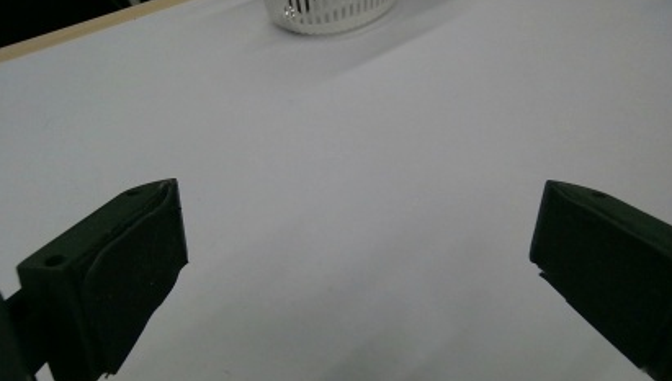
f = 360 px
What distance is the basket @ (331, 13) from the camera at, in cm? 28.1 centimetres
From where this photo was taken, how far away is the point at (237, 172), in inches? 7.8 inches
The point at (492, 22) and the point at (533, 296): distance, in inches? 9.6 inches
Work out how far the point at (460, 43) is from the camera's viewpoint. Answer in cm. 27.5 centimetres
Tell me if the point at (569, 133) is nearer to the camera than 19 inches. Yes
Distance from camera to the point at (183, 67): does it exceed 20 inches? No
